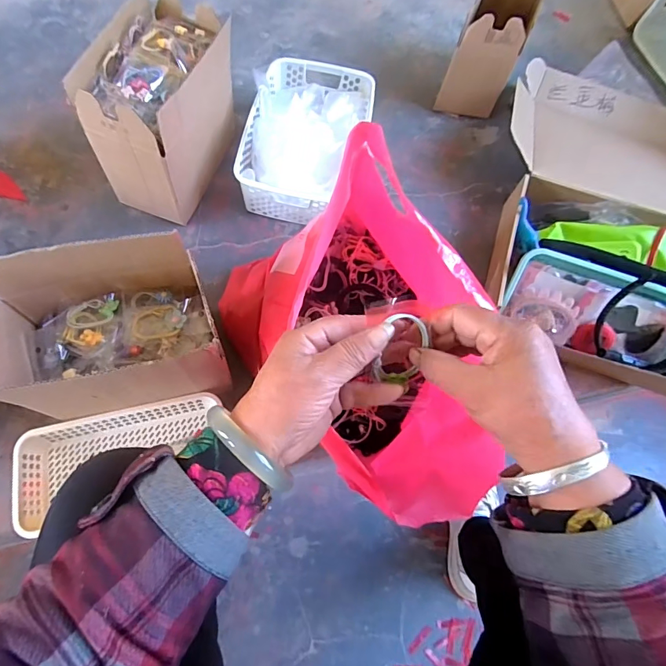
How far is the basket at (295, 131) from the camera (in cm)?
74.1
